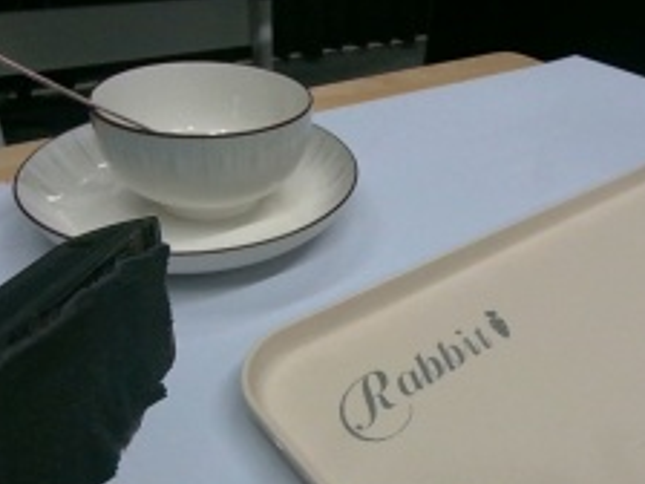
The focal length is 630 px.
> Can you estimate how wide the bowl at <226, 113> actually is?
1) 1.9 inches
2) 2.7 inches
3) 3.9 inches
3
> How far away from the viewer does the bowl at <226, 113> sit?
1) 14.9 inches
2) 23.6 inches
1
